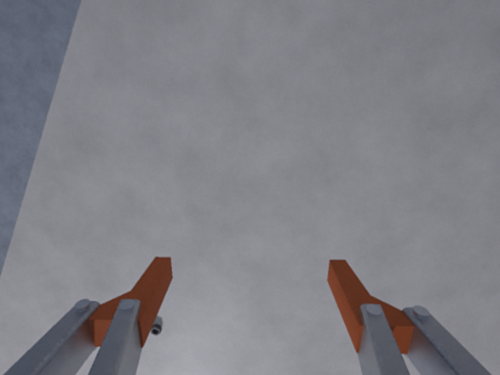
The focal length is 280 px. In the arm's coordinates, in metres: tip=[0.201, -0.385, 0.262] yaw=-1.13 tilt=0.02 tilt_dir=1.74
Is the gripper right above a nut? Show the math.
Nut: at (157, 331)
Where the gripper would land: (253, 163)
Gap right in the image: about -0.131 m
Gap up in the image: about -0.238 m
Image right, in the arm's axes = (cos(yaw), sin(yaw)) = (cos(-1.13), sin(-1.13)) = (0.427, -0.904)
Image up, in the arm's axes = (-sin(yaw), cos(yaw)) = (0.904, 0.427)
Move = gap right * image right + gap up * image up = -0.131 * (0.427, -0.904) + (-0.238) * (0.904, 0.427) = (-0.271, 0.017) m
New position = tip + move = (0.201, -0.385) + (-0.271, 0.017) = (-0.070, -0.368) m
Length of the move = sqrt((-0.271)^2 + 0.017^2) = 0.272 m
Lined up (within 0.02 m)? 0.272 >= 0.02, so no
